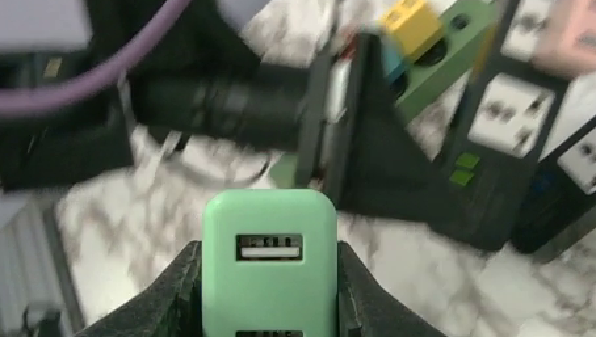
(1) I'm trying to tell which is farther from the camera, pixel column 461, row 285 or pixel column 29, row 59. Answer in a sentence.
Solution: Between pixel column 461, row 285 and pixel column 29, row 59, the more distant from the lens is pixel column 461, row 285.
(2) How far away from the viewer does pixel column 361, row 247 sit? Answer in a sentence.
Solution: As far as I can tell, pixel column 361, row 247 is 18.8 inches from the camera.
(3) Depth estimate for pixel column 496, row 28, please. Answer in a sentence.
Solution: The distance from the camera to pixel column 496, row 28 is 12.0 inches.
